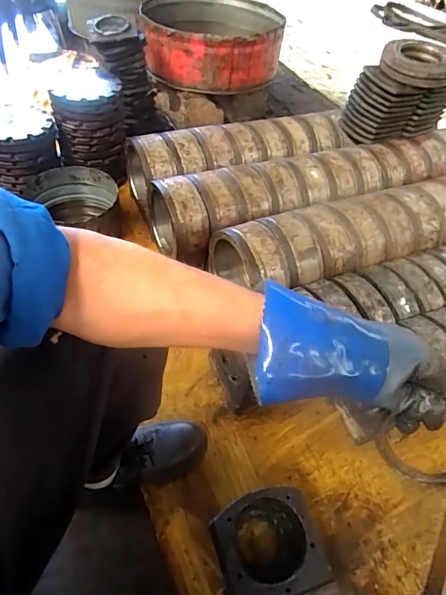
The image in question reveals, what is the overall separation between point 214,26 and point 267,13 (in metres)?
0.216

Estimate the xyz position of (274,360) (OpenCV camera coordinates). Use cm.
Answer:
(4.4, 5.3, 35.1)

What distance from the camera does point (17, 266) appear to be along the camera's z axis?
292 millimetres

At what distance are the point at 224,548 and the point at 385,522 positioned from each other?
12.62 inches

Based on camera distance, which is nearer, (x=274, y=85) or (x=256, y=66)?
(x=256, y=66)

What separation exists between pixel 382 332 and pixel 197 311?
17.3 centimetres

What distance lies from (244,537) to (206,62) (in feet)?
4.394

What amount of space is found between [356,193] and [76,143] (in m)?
0.807

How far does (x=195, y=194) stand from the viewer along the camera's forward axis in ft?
3.270

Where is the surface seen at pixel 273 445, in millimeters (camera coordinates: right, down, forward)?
(104, 305, 853)

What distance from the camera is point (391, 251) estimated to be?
1.000 m

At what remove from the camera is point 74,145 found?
44.76 inches

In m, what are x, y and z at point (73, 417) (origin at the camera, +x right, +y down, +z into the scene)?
(-0.152, 0.121, 0.409)

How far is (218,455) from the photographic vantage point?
2.695 ft

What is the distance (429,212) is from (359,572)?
0.815 metres

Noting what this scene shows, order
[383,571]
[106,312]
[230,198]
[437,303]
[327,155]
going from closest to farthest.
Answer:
[106,312] < [383,571] < [437,303] < [230,198] < [327,155]

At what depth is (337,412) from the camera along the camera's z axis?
90.9cm

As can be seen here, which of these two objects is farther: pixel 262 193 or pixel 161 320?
pixel 262 193

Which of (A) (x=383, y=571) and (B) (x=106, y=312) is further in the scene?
(A) (x=383, y=571)

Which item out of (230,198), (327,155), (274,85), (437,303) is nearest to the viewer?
(437,303)

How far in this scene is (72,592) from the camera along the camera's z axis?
65.5 cm

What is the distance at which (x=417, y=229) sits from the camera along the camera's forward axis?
1.021 meters

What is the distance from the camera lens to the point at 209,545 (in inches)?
27.99
